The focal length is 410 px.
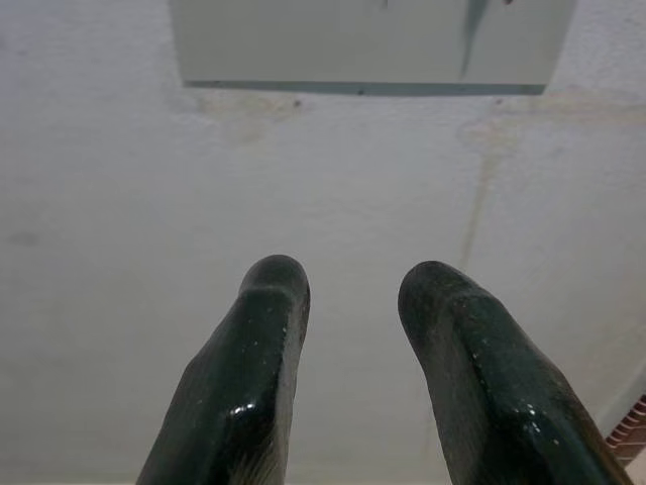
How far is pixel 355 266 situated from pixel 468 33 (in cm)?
23.4

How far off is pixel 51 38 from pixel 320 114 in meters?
0.20

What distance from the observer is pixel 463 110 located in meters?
0.33

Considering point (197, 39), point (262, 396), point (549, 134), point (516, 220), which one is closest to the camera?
point (262, 396)

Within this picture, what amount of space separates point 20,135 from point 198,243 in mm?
169

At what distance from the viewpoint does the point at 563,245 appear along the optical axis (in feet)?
1.39

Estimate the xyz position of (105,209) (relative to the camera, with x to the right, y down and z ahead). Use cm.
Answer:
(-20.7, -3.0, 38.4)

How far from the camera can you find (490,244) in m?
0.42

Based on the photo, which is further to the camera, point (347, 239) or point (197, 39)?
point (347, 239)

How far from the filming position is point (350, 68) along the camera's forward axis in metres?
0.31

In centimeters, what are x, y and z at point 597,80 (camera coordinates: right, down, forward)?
(21.5, -12.8, 32.3)

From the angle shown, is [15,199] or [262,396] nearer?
[262,396]

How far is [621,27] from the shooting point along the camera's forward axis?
11.87 inches

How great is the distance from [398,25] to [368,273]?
238 millimetres

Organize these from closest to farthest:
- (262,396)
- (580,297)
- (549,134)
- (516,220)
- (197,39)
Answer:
(262,396)
(197,39)
(549,134)
(516,220)
(580,297)

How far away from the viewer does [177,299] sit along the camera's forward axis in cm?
45.3

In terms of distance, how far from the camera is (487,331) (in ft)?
0.22

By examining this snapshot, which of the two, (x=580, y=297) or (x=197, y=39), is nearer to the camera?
(x=197, y=39)

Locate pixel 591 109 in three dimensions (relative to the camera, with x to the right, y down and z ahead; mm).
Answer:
(220, -110, 338)

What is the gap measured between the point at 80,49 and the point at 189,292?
24.8 centimetres

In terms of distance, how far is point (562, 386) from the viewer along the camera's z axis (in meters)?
0.06

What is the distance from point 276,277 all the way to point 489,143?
31.9cm

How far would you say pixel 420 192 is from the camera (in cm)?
38.1
